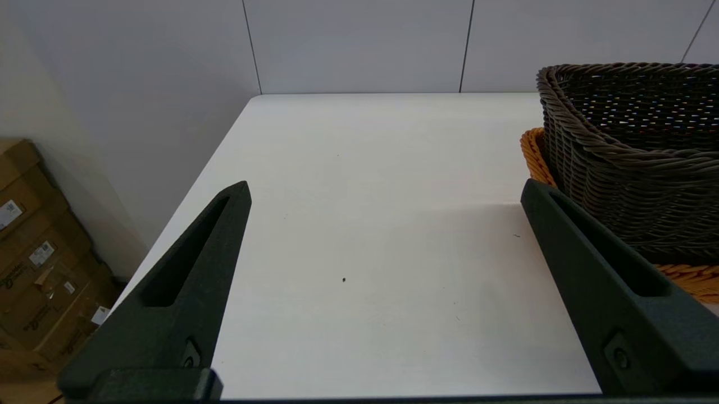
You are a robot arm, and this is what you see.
- viewer distance to the surface at (695, 166): 0.241 m
- farther one between the surface at (95, 46) and the surface at (172, 146): The surface at (172, 146)
- which farther the surface at (463, 283) or the surface at (71, 233): The surface at (71, 233)
- depth at the surface at (87, 315): 1.083 m
- camera-to-surface at (618, 177) distance: 0.254 m
- the surface at (463, 283) to the surface at (618, 177) straight line: 0.165 m
